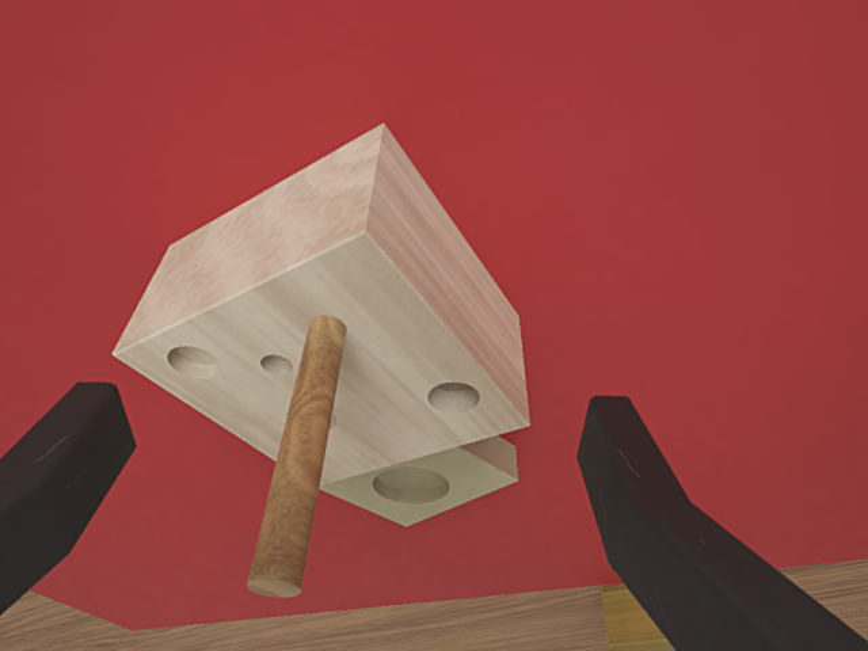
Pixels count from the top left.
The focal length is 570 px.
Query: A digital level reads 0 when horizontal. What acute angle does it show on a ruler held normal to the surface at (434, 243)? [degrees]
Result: 0 degrees
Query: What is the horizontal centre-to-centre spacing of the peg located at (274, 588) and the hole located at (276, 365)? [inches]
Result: 0.8 inches
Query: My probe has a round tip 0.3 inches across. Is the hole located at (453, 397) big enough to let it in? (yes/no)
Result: Yes
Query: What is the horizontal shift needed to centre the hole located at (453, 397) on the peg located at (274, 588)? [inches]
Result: 1.5 inches
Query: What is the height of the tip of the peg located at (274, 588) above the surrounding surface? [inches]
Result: 2.2 inches
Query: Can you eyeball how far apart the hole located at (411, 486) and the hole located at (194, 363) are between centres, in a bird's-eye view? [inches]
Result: 4.8 inches
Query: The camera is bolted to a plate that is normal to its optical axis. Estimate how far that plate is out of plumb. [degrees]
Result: 43 degrees
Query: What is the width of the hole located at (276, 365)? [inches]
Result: 0.3 inches
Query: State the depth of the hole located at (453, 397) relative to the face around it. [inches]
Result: 0.3 inches
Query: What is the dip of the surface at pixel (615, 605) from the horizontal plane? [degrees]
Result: 90 degrees
